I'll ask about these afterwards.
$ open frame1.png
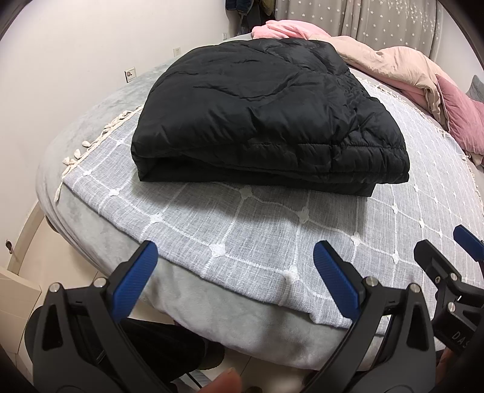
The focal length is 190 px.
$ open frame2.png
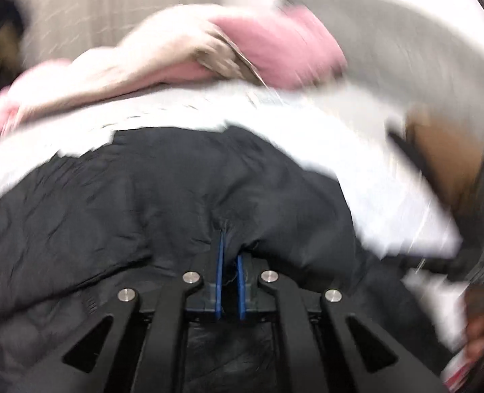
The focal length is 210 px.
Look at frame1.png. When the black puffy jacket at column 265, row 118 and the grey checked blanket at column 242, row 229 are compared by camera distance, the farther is the grey checked blanket.
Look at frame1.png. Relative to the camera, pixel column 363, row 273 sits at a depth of 15.3 cm.
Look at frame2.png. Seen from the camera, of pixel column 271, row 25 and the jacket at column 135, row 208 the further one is pixel column 271, row 25.
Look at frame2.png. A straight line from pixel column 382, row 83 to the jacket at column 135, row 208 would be 134.9 cm long.
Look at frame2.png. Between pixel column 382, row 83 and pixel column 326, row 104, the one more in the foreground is pixel column 326, row 104.
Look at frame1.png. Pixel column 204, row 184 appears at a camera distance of 21.6 cm.
